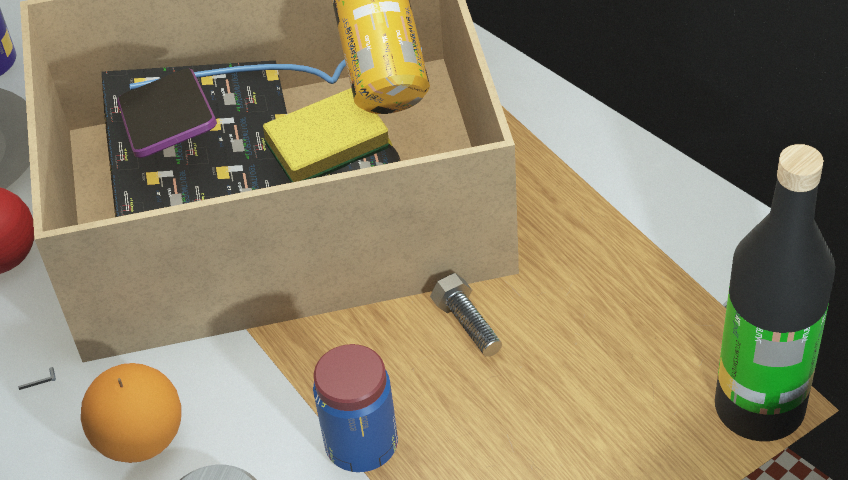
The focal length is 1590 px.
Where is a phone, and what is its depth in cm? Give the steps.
Location: (165, 113)
Endpoints: (126, 128), (204, 96)
Size in the image = sqrt((204 - 126)**2 + (128 - 96)**2) = 84 px
Actual size ~ 7.4 cm
Depth = focal length * actual size / size in the image = 1590 * 7.4 / 84 = 140.1 cm
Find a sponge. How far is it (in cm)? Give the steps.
Location: (324, 137)
Endpoints: (275, 157), (377, 115)
Size in the image = sqrt((377 - 275)**2 + (157 - 115)**2) = 110 px
Actual size ~ 9.9 cm
Depth = focal length * actual size / size in the image = 1590 * 9.9 / 110 = 143.1 cm
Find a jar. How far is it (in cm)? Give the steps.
Location: (355, 408)
Endpoints: (318, 414), (392, 402)
Size in the image = sqrt((392 - 318)**2 + (414 - 402)**2) = 75 px
Actual size ~ 6.0 cm
Depth = focal length * actual size / size in the image = 1590 * 6.0 / 75 = 127.2 cm
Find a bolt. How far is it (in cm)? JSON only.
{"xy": [465, 312], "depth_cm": 139.3}
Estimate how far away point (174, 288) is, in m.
1.37
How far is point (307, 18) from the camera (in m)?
1.56
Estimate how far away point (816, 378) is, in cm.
211.8
